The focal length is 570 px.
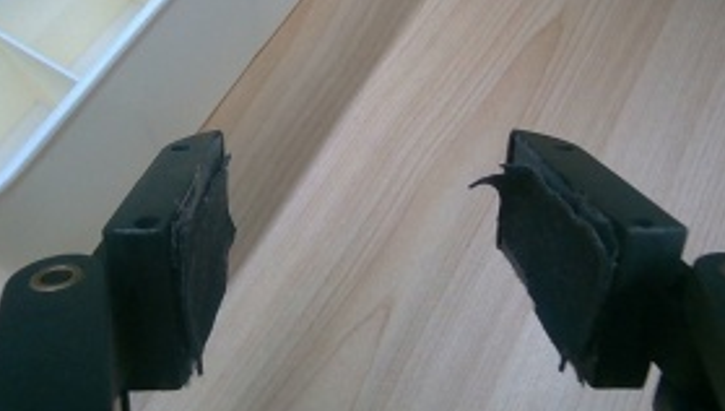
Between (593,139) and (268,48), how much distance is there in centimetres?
13.2

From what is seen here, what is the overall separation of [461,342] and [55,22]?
0.589 ft

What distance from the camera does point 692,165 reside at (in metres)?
0.222

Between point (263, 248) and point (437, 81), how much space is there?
0.095 m

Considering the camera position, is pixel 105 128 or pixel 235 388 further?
pixel 235 388

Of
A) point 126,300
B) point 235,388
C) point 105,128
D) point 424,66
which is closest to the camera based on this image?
point 126,300

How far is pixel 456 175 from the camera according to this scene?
211 millimetres

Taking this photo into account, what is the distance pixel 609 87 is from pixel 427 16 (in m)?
0.078

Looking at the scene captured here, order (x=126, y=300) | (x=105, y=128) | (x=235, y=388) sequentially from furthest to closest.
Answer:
1. (x=235, y=388)
2. (x=105, y=128)
3. (x=126, y=300)

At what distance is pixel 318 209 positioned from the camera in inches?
7.94

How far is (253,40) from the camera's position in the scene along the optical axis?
0.673 ft

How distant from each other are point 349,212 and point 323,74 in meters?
0.059

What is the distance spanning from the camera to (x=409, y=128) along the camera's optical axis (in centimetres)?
21.6

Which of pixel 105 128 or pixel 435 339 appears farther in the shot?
pixel 435 339

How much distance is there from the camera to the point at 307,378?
0.181 meters

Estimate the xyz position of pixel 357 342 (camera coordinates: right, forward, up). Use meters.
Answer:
(-0.002, 0.187, -0.044)

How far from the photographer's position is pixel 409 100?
221mm

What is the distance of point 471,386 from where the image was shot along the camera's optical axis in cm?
18.5

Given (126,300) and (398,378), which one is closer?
(126,300)

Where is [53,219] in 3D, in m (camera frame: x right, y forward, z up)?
(-0.082, 0.143, -0.004)

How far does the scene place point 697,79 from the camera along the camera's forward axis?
23.6cm

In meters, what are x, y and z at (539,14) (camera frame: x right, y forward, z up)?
(0.075, 0.241, 0.081)

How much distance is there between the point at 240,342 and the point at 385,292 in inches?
2.00
